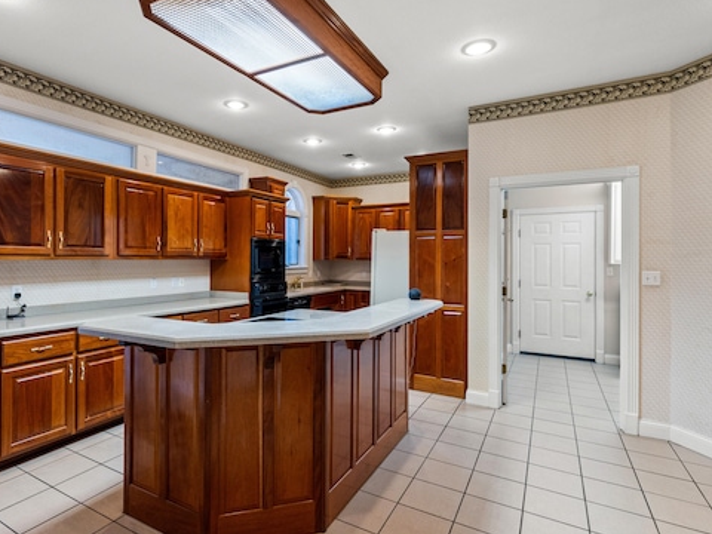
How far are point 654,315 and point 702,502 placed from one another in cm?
140

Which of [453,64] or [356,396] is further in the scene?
[453,64]

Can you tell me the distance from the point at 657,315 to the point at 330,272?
4.83 meters

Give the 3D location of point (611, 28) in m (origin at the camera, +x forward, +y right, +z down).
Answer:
(2.77, 1.59, -1.51)

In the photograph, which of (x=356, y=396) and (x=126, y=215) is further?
(x=126, y=215)

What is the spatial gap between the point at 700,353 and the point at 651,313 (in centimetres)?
40

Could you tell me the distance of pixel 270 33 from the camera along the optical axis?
6.63 ft

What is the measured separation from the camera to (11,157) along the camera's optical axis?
265 cm

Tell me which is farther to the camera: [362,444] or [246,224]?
[246,224]

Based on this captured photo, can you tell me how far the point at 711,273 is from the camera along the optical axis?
3282 mm

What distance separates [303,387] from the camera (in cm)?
210

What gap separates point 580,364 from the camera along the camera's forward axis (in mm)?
5969

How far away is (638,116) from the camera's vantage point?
11.8 ft

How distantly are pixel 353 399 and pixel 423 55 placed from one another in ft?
7.93

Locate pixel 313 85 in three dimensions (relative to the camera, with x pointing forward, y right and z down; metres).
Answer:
(2.59, -0.29, -1.17)

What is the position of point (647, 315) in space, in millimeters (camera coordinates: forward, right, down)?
(3612, 2316, 384)

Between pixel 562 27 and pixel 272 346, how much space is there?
2.66 meters

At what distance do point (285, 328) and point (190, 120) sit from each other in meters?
3.19

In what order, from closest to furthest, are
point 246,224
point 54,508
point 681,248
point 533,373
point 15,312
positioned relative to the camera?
1. point 54,508
2. point 15,312
3. point 681,248
4. point 246,224
5. point 533,373

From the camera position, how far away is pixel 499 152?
158 inches

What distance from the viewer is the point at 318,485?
2135mm

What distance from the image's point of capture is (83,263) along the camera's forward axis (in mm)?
3420

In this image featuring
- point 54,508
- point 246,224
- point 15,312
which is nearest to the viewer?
point 54,508
